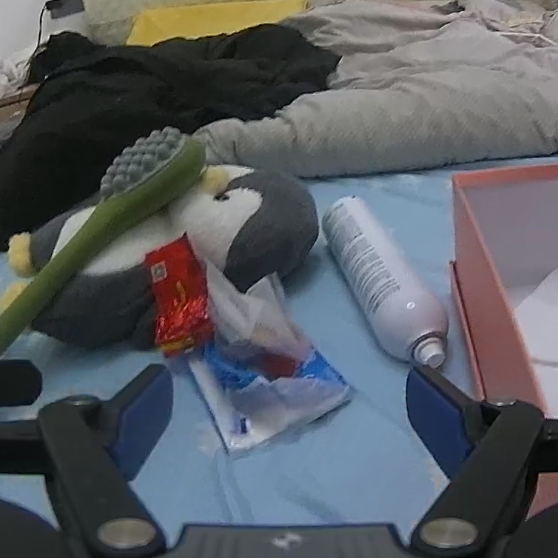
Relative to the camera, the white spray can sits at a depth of 43.9 centimetres.
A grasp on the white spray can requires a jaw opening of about 5.6 centimetres.
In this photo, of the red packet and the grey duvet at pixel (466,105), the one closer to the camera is the red packet.
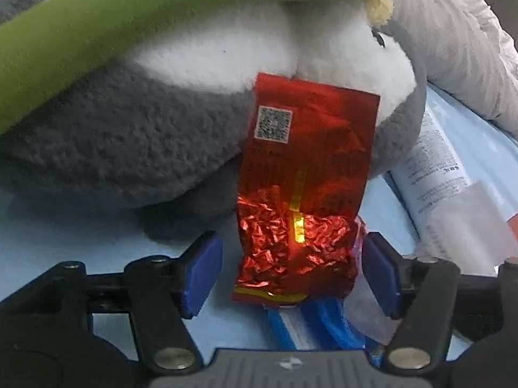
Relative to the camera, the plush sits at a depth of 10.9 centimetres.
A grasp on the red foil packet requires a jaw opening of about 4.9 centimetres.
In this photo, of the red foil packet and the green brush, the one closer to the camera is the green brush.
